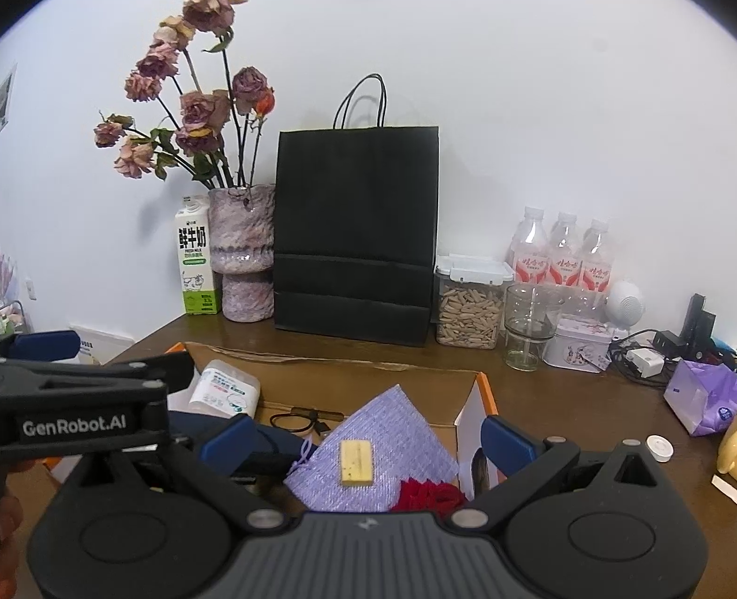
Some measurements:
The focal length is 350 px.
**what depth is the lilac woven cloth pouch at pixel [383, 446] at
Report lengths in mm. Leave out the unit.**
244

**Is the point at [195, 254] in excess of 300 millimetres from the lens?**
Yes.

**The lilac woven cloth pouch at pixel [383, 446] is how far from the small yellow rectangular block at pixel [356, 462] (mm)? Leave out the unit.**
31

**Report the depth value at the red fabric flower at pixel [429, 496]. Report lengths in mm. Leave out the unit.**
197

**How distant is the point at [208, 262] from the red fabric flower at pixel [429, 496] (mm)? Leave out the unit.**
590

